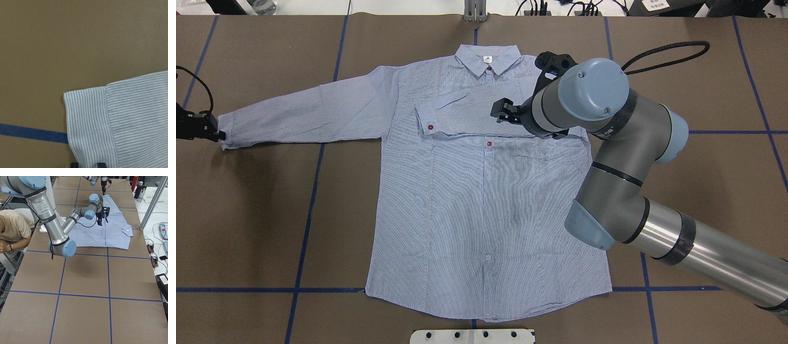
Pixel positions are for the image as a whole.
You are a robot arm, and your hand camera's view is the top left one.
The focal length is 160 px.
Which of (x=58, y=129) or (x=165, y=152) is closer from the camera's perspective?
(x=58, y=129)

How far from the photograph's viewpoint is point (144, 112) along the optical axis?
17.5 cm

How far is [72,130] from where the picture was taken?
0.15 metres

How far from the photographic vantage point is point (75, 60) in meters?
0.16

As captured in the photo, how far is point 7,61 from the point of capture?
0.484 feet

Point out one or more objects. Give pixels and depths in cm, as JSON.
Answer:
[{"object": "cuff", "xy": [87, 122], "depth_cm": 15.8}]

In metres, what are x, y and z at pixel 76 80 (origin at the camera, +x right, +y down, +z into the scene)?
(-0.007, -0.004, 0.164)

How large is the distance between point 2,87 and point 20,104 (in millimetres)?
23

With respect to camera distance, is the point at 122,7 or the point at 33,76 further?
the point at 122,7

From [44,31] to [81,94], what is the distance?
7.1 centimetres

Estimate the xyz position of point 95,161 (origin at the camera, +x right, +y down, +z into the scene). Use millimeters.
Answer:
(11, 72, 152)

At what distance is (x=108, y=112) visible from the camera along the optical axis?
0.541 ft

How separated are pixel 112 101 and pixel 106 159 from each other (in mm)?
55

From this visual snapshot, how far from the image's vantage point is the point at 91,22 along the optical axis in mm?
170

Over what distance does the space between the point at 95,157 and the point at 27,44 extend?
0.12 m

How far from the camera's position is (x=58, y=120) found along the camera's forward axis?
0.518ft

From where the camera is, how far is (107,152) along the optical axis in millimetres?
155
